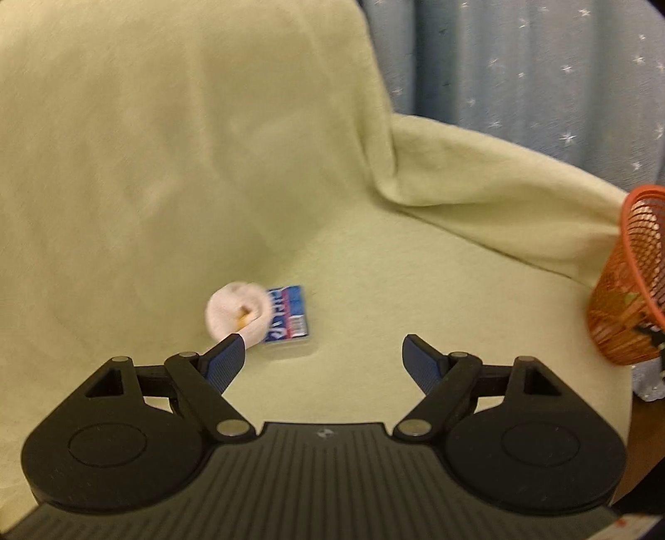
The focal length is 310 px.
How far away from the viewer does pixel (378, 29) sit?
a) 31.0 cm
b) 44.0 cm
b)
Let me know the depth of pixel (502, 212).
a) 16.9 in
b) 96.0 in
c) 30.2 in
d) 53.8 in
a)
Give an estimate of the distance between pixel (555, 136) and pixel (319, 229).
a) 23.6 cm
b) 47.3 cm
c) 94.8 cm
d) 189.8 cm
b)
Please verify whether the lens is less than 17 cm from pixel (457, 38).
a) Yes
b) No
b)
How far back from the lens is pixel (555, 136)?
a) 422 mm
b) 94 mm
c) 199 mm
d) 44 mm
a)
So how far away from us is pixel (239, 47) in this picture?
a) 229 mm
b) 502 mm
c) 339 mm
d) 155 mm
a)
